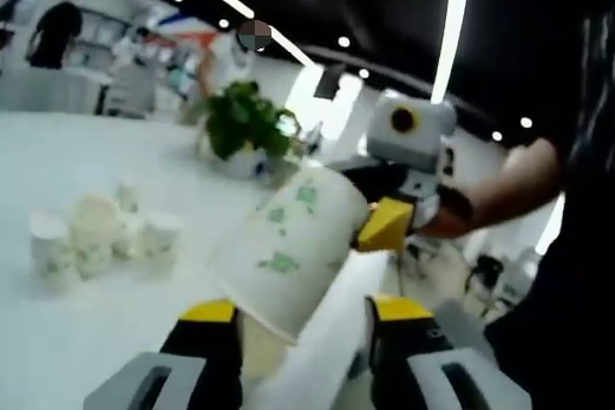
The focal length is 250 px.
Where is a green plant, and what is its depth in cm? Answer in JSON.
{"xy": [244, 118], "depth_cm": 70.1}
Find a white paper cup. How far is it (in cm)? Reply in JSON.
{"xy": [161, 230], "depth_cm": 27.6}
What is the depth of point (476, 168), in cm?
408.6
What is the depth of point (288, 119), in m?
0.81
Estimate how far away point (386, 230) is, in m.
0.13
